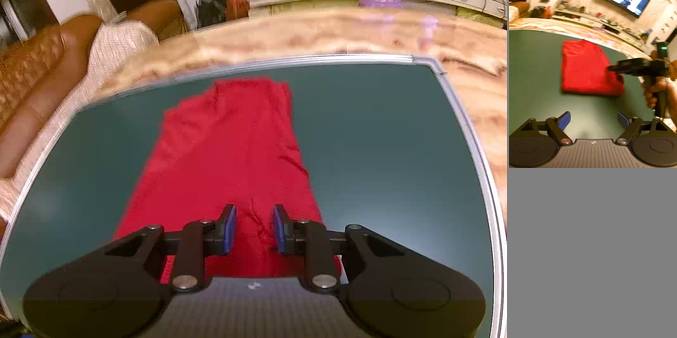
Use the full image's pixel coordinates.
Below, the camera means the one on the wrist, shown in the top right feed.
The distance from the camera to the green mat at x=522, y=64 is 25 centimetres.
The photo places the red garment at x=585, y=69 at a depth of 32 centimetres.
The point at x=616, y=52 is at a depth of 55 centimetres.
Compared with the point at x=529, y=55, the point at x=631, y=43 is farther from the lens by 183 centimetres.
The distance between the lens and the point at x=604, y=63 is 37 centimetres.
